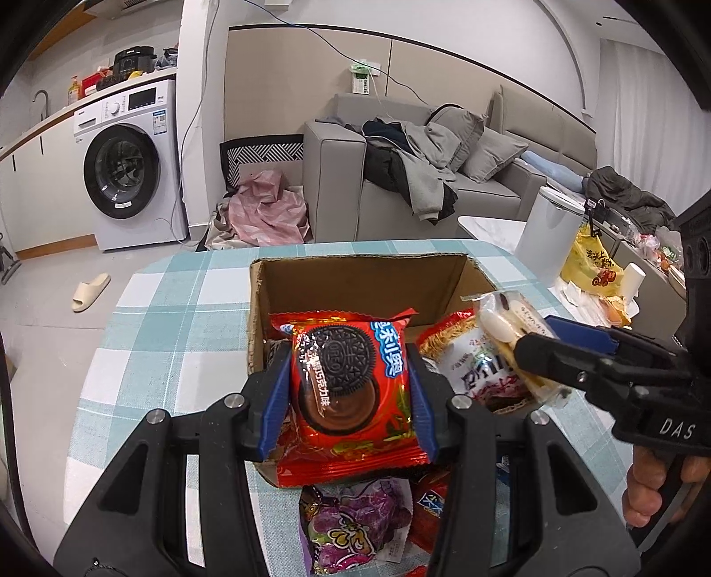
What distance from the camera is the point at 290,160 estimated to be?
1816 mm

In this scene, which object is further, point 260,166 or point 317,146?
point 260,166

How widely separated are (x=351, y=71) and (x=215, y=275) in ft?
5.950

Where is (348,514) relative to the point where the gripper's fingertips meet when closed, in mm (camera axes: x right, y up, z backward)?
(0, -124, -3)

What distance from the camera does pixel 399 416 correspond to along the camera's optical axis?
97 mm

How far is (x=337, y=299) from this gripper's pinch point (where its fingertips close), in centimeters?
16.7

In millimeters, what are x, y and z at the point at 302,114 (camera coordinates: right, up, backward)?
(-322, 1149, -1650)

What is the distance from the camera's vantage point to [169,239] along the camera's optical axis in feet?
4.522

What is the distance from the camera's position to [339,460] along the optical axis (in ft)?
0.328

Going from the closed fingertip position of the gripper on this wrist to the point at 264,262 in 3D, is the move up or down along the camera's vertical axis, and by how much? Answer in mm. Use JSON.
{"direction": "up", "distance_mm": 51}

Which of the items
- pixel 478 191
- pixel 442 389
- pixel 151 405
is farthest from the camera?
pixel 478 191

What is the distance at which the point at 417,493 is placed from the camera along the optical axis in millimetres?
155

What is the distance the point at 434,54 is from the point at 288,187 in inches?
62.04

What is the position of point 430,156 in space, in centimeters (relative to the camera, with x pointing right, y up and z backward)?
(50.4, 74.8, -150.7)

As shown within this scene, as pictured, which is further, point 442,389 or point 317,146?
point 317,146

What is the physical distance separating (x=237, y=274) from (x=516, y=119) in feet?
8.123

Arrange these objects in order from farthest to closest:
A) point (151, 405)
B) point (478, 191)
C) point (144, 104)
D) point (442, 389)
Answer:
point (478, 191) → point (144, 104) → point (151, 405) → point (442, 389)

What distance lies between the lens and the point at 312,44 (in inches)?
52.08

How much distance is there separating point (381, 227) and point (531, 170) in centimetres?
119.1

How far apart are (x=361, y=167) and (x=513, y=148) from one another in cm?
114.3

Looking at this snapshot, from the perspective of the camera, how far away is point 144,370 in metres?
0.259

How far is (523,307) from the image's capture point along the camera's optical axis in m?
0.163

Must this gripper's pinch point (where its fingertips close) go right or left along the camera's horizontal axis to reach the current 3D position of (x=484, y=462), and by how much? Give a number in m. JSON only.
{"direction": "right", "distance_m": 0.033}

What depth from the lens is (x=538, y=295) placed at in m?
0.434

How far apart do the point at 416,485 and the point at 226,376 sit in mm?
231

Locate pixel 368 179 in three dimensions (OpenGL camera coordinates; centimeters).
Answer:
(10.7, 54.0, -141.9)

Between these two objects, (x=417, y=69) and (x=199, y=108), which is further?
(x=417, y=69)
